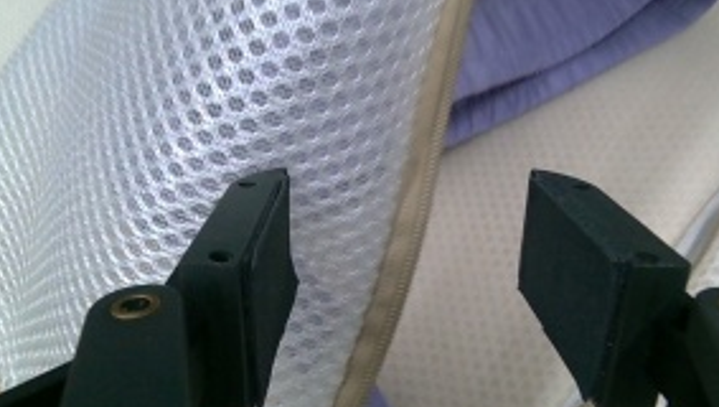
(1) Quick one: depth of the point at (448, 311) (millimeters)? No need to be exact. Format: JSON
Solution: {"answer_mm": 175}
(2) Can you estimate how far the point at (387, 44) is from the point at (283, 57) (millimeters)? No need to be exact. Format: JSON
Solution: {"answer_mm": 22}
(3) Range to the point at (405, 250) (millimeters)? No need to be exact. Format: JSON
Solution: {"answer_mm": 122}
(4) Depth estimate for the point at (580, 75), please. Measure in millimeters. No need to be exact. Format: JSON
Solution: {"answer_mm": 203}
